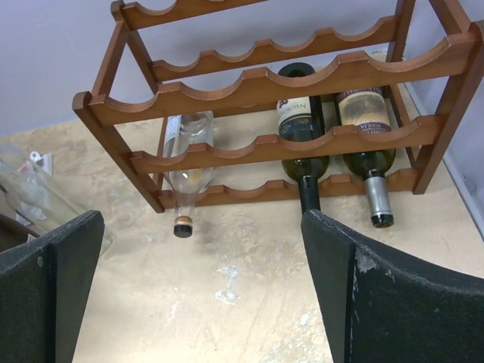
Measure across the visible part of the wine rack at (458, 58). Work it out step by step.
Real size ~ 43.4 cm
Edges: (73, 101), (470, 101)
Size in the image = 470 - 73 = 397 px
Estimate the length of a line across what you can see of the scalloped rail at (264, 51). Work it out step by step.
Real size ~ 39.5 cm
Edges: (154, 72), (395, 27)
Size in the image = sqrt((395 - 154)**2 + (72 - 27)**2) = 245 px
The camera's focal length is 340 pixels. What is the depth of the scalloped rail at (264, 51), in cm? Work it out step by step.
Depth = focal length * real size / size in the image = 340 * 39.5 / 245 = 54.8 cm
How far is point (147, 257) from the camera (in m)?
0.565
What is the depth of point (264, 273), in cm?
49.8
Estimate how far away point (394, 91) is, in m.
0.545
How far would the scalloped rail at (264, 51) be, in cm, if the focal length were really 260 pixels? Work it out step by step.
Depth = focal length * real size / size in the image = 260 * 39.5 / 245 = 41.9 cm
